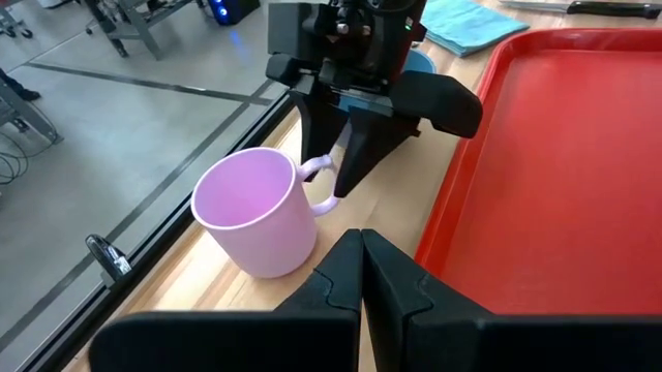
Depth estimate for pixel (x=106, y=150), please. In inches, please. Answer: 90.7 inches
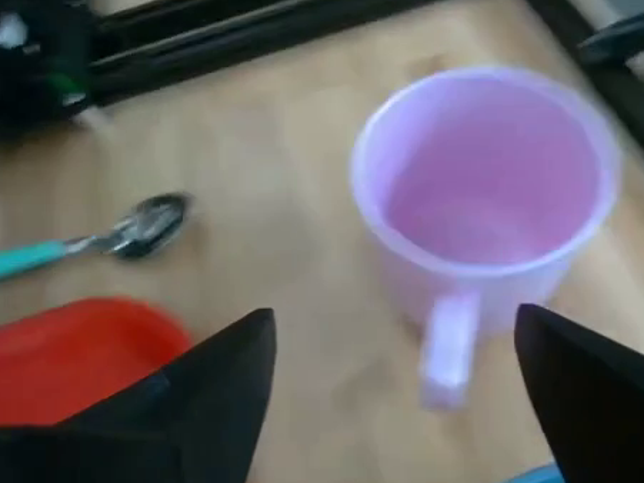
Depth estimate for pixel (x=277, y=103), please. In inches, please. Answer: 12.5 inches
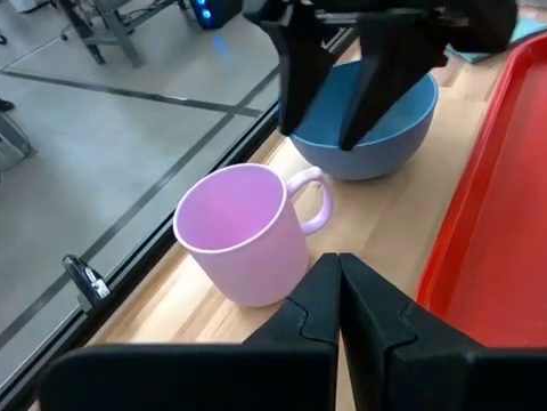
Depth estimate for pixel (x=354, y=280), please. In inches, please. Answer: 3.3 inches
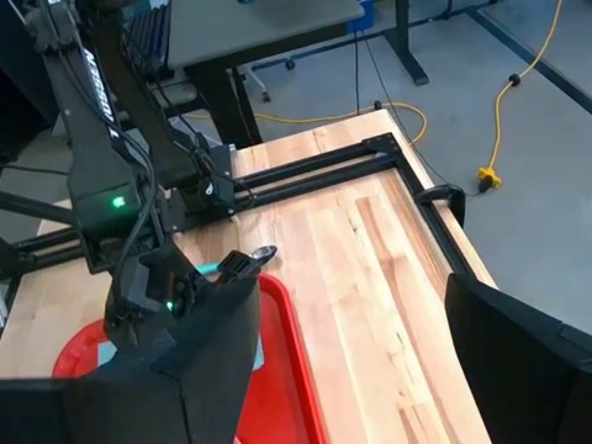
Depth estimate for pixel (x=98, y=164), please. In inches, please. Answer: 14.7 inches
